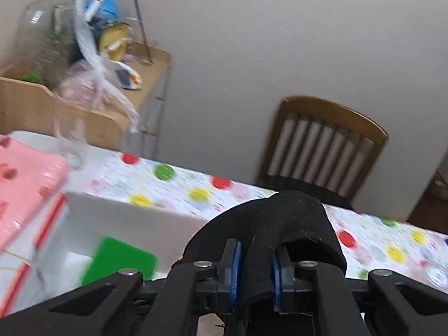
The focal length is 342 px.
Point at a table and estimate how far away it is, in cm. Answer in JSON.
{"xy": [417, 250], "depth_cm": 67.4}
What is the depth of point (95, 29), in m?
0.797
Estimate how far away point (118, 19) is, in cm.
101.3
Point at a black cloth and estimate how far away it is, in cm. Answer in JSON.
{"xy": [286, 223], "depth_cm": 14.0}
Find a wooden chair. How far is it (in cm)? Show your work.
Position in the image: (324, 147)
Endpoints: (268, 135), (372, 168)
Span in the image = sqrt((372 - 268)**2 + (168 - 135)**2) = 109 px
Physical span ~ 44.1 cm
Depth = focal length * physical span / span in the image = 342 * 44.1 / 109 = 138.4 cm
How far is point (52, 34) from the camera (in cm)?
67.7
